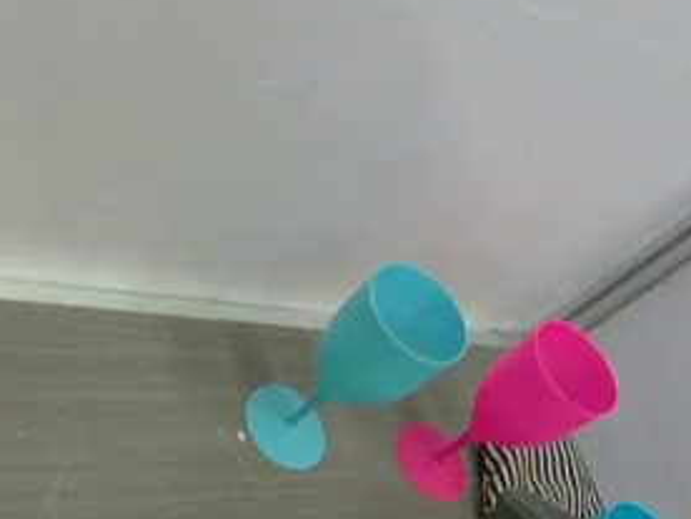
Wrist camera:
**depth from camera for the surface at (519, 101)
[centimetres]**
Maybe 73.6 centimetres.

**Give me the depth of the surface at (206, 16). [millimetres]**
Its depth is about 572 millimetres.

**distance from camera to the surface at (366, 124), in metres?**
It's about 0.699 metres away.

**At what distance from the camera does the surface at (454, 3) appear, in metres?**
It's 0.633 metres away.

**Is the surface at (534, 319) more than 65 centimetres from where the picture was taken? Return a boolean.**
true

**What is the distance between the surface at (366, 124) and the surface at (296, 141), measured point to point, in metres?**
It's about 0.050 metres.

